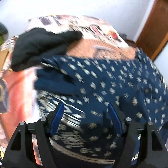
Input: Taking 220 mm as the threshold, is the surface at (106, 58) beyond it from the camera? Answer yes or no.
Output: yes
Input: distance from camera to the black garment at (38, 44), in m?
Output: 0.198 m
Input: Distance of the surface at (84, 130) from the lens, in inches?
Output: 5.3 in
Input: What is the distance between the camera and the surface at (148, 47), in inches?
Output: 51.1 in
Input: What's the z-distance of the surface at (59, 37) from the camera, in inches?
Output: 8.3 in
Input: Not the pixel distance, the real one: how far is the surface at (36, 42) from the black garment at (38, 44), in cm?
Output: 1.2 cm
